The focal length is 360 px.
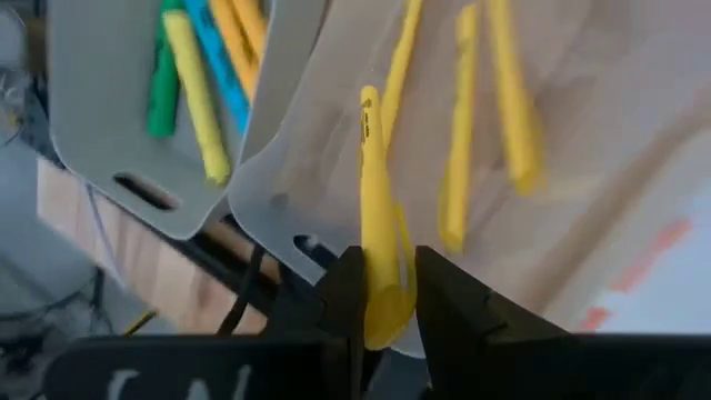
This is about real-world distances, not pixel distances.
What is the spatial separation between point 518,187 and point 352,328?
18.3 cm

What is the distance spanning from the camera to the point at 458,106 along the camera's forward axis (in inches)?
8.45

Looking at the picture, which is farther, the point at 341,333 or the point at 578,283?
the point at 578,283

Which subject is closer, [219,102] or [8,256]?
[219,102]

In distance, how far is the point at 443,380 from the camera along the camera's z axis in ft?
0.25

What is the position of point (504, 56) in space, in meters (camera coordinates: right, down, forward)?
(0.081, -0.081, 0.198)

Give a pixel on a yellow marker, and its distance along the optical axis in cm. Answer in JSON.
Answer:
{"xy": [378, 222], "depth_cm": 11.2}

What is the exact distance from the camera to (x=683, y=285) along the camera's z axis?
7.81 inches

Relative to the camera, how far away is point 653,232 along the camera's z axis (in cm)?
19.7

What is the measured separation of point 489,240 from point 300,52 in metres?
0.17

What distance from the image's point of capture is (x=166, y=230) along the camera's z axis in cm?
22.6

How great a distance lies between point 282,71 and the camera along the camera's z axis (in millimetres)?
200

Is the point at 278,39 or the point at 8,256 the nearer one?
the point at 278,39

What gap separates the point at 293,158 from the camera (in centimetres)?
25.1

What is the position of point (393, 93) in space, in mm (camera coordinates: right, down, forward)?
(22, -67, 221)

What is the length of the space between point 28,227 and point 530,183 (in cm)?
254.7

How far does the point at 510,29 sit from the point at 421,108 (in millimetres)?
64

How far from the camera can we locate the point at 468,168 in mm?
224
